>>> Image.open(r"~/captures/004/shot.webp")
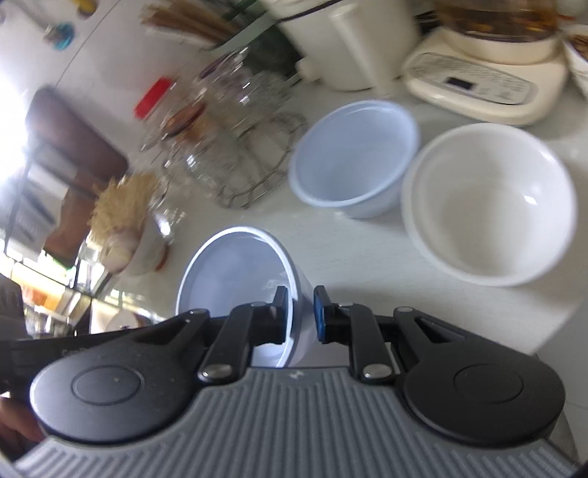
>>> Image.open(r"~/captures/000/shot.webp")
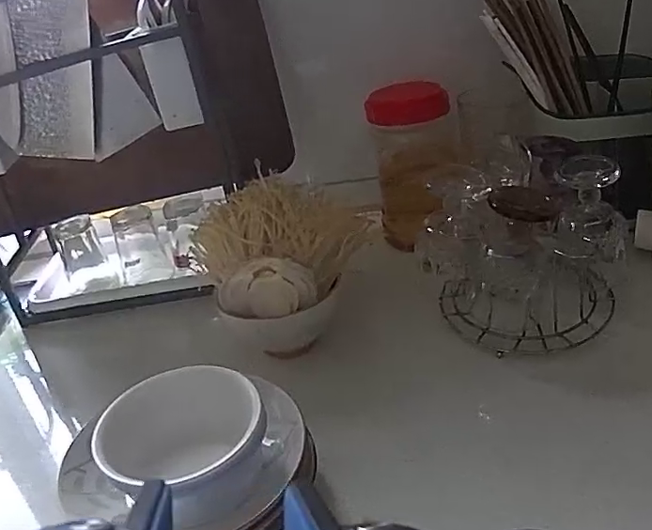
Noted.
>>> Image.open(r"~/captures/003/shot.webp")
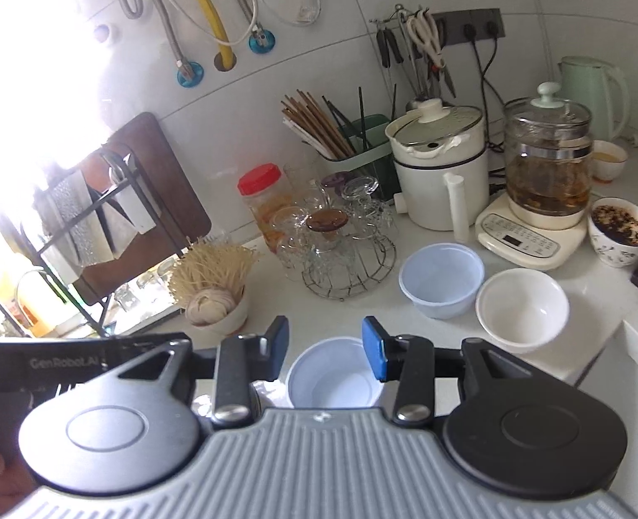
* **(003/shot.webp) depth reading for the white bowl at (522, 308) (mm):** 345
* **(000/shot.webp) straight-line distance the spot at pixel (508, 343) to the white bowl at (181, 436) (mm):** 297
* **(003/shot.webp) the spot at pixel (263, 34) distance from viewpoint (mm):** 481
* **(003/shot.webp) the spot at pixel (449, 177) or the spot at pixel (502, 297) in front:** spot at pixel (502, 297)
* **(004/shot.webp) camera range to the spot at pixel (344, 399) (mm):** 47
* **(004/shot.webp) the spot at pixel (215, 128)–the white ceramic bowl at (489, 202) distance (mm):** 274
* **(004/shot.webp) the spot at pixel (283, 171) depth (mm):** 327
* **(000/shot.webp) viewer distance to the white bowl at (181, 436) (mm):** 509
